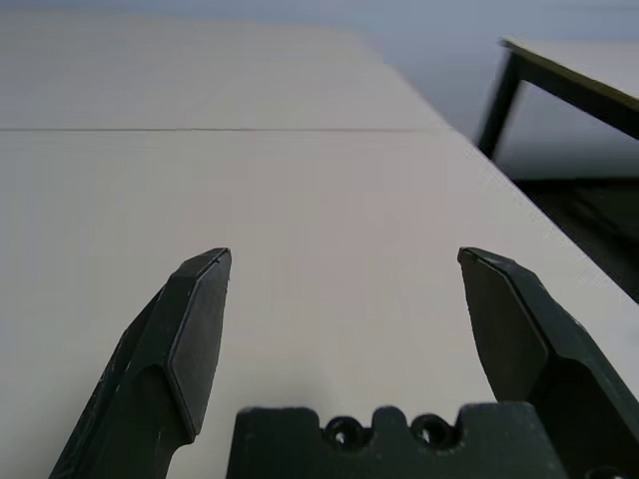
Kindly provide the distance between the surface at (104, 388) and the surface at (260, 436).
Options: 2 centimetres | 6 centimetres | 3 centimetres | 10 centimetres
3 centimetres
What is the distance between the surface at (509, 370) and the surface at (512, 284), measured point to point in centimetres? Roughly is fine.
2 centimetres
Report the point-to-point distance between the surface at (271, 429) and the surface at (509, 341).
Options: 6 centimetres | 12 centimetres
6 centimetres
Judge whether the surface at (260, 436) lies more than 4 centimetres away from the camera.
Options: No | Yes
Yes
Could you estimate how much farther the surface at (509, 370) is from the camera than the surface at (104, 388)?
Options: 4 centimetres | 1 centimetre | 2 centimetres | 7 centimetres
2 centimetres
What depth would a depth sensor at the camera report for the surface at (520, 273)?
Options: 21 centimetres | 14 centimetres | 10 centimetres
10 centimetres
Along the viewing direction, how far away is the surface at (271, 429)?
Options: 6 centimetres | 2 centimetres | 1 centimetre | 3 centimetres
6 centimetres
